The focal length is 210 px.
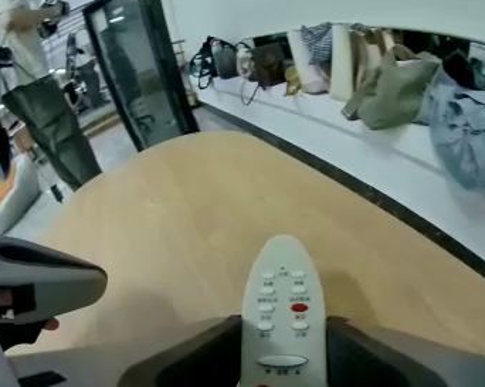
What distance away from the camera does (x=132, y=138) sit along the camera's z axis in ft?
4.15

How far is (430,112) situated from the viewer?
1.330ft

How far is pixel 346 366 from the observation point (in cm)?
6.4

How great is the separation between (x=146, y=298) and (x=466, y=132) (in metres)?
0.67

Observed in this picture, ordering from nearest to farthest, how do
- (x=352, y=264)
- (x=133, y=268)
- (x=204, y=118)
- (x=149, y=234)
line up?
(x=352, y=264)
(x=133, y=268)
(x=149, y=234)
(x=204, y=118)

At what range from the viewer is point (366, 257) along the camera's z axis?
16.7 centimetres

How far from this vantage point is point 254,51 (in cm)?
94.5

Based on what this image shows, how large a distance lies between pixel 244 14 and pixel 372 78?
1223 mm

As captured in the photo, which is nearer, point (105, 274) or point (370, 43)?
point (105, 274)

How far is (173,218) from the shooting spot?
27.9cm

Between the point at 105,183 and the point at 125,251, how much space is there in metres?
0.24

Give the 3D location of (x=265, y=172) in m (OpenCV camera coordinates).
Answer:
(0.033, -0.031, 0.307)

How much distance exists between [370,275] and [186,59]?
308.7 centimetres

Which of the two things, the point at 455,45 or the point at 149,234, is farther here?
the point at 455,45

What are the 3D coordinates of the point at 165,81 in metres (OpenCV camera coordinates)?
(-0.400, -0.558, 1.031)

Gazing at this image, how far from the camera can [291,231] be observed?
0.700 feet

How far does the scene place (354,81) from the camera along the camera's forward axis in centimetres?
58.1
